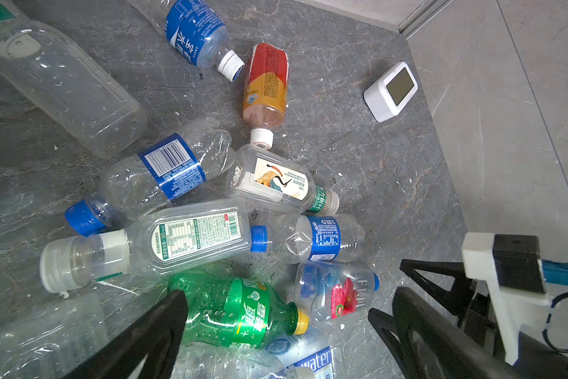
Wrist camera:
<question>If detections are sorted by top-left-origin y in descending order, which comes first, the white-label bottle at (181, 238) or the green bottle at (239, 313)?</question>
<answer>the green bottle</answer>
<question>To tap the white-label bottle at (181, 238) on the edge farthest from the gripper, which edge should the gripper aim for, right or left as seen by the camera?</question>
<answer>left</answer>
